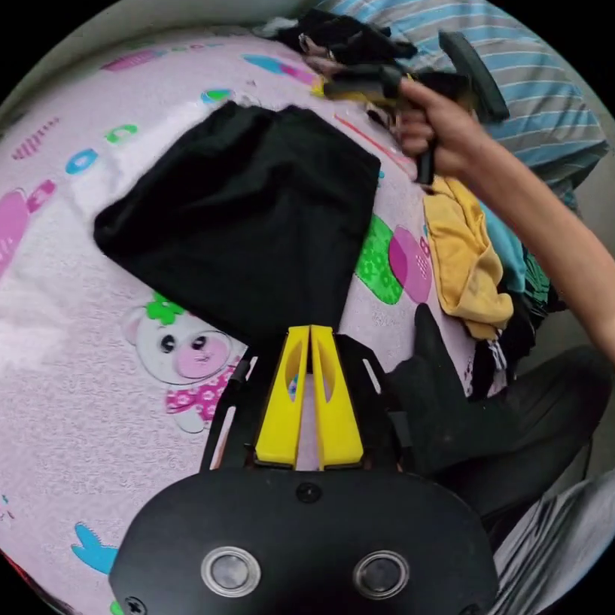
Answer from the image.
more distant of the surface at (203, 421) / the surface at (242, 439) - The surface at (203, 421).
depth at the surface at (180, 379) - 13.0 cm.
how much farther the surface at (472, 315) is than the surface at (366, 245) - 4.7 cm.
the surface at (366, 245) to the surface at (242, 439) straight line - 25.9 cm.
